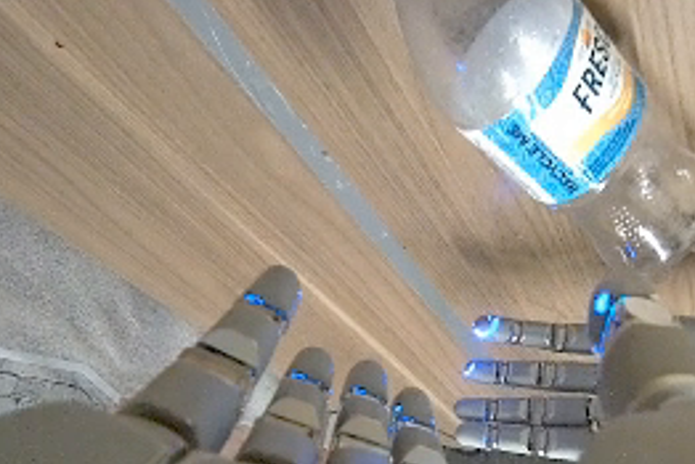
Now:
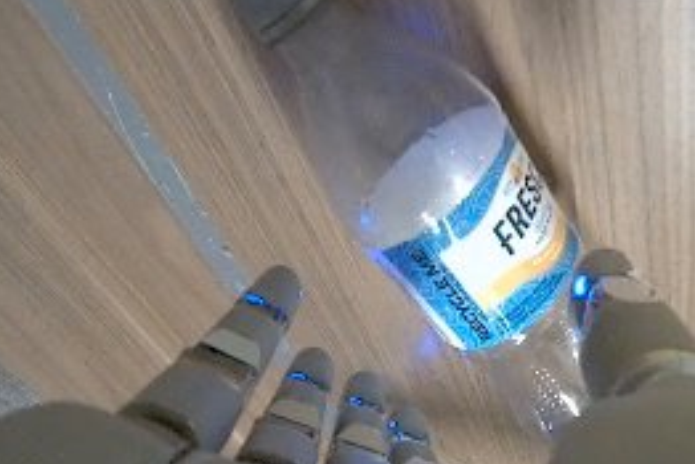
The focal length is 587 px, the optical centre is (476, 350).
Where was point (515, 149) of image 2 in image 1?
[583, 14]
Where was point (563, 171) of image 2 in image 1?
[624, 22]
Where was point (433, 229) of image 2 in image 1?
[523, 105]
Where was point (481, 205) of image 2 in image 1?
[560, 74]
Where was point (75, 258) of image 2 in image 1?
[197, 185]
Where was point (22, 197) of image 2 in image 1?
[148, 140]
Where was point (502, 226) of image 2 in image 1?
[580, 89]
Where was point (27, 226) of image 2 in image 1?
[154, 165]
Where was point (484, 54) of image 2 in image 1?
out of view
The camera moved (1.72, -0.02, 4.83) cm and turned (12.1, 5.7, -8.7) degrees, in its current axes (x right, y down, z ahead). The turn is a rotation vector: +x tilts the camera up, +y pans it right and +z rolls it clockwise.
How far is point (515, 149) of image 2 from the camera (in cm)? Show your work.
Match in image 1: (583, 14)
Lens distortion: small, but non-square pixels can throw off triangulation
Depth by eye ~ 19.3 cm
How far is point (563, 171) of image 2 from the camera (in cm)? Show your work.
Match in image 1: (624, 22)
Lens distortion: small, but non-square pixels can throw off triangulation
Depth by eye ~ 23.0 cm
